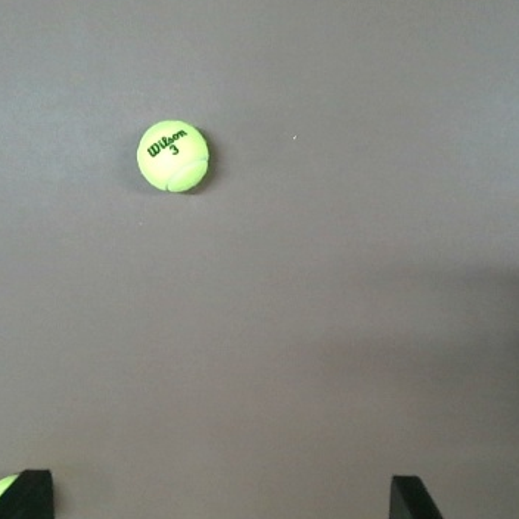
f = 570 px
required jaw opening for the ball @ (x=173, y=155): 6.7 cm
